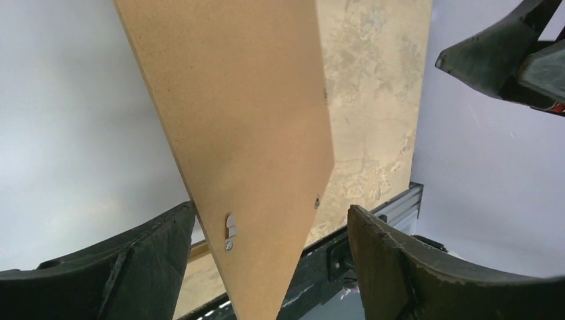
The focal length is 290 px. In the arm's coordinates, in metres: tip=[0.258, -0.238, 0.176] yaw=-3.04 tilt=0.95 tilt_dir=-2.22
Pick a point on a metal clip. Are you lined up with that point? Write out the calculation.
Metal clip: pixel (230, 221)
Where the gripper would land if lowered straight down: (232, 193)
Gap right in the image ≈ -0.003 m
Gap up in the image ≈ -0.017 m
Image right, in the arm's axes = (cos(yaw), sin(yaw)) = (cos(-3.04), sin(-3.04)) = (-0.995, -0.101)
Image up, in the arm's axes = (-sin(yaw), cos(yaw)) = (0.101, -0.995)
Move = gap right × image right + gap up × image up = -0.003 × (-0.995, -0.101) + (-0.017) × (0.101, -0.995) = (0.001, 0.017) m
New position = tip + move = (0.258, -0.238) + (0.001, 0.017) = (0.259, -0.221) m
Length of the move = √(0.001² + 0.017²) = 0.017 m
Lined up (within 0.02 m)? 0.017 < 0.02, so yes
